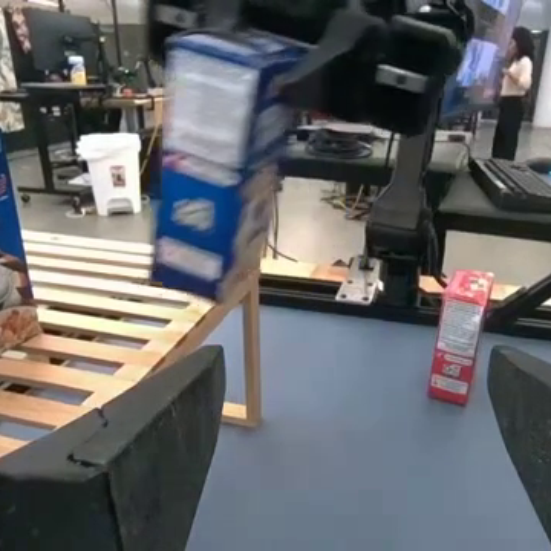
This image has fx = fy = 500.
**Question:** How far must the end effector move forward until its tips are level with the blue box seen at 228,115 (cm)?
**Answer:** 12.6 cm

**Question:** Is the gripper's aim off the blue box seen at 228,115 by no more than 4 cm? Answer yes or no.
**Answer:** no

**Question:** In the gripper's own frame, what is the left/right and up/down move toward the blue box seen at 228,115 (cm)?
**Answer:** left: 4.7 cm; up: 4.9 cm

